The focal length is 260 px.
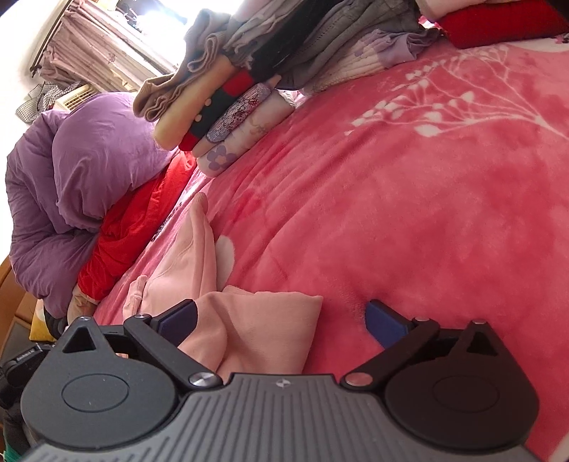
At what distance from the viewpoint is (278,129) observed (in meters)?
0.365

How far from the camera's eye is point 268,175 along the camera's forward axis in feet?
0.939

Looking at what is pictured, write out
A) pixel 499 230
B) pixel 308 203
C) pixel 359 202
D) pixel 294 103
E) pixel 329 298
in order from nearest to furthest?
1. pixel 499 230
2. pixel 329 298
3. pixel 359 202
4. pixel 308 203
5. pixel 294 103

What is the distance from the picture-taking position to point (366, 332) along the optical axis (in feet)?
0.380

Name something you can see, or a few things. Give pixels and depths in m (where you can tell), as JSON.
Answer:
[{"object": "pale pink garment", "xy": [249, 327]}, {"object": "pink flowered blanket", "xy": [427, 213], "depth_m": 0.127}]

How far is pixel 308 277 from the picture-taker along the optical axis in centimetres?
16.2

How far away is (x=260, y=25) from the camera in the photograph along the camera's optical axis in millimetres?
261

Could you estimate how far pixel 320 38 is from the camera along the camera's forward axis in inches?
10.59

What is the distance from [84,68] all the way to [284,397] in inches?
101.38

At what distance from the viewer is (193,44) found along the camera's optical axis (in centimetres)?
28.6

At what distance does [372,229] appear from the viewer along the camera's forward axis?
14.8 centimetres

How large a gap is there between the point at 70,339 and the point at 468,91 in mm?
273

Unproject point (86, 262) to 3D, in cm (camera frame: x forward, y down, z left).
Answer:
(65.2, 6.7, 59.8)

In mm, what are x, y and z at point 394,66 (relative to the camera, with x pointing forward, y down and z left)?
(247, -209, -136)

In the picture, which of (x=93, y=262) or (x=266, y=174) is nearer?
(x=266, y=174)

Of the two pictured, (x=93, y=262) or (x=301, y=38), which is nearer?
(x=301, y=38)

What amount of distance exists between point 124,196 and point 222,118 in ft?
1.292

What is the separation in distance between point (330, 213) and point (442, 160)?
0.280ft
